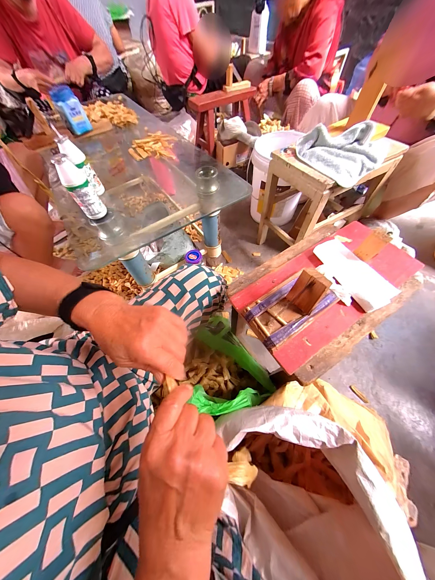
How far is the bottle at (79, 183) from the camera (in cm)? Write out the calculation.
Opposite edges: (55, 155), (103, 218)
Real size ≈ 18.8 cm
Apparent size = √((103 - 55)² + (218 - 155)²) = 79 px
Focal length ≈ 190 px
Distance = focal length × real size / apparent size = 190 × 18.8 / 79 = 45.2 cm
